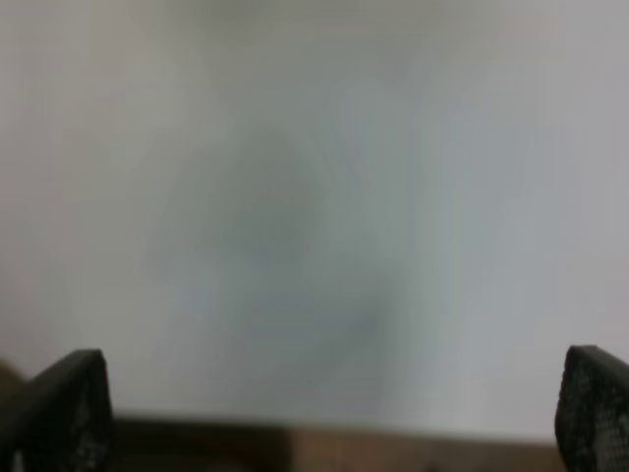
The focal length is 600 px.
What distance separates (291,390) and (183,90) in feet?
0.534

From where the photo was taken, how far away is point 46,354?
29.8 cm

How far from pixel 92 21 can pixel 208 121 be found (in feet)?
0.260

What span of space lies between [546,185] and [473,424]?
0.417 feet

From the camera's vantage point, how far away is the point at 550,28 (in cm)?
31.8

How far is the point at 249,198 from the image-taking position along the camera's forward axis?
308 mm

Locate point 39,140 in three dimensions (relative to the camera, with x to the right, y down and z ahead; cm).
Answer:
(-14.1, -4.9, 30.8)

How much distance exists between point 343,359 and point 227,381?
0.059m

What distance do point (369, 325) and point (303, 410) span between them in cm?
5.3

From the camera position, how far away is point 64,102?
31.0cm

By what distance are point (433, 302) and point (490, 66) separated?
0.127 metres

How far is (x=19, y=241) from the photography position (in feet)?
0.997

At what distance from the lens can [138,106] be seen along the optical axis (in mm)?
311

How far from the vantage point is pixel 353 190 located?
1.015 ft

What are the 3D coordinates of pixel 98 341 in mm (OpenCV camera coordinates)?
(-108, 52, 299)

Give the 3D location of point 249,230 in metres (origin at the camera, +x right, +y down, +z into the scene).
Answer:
(-0.035, -0.003, 0.306)

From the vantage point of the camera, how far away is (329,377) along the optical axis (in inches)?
11.81

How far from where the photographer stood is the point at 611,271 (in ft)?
1.012
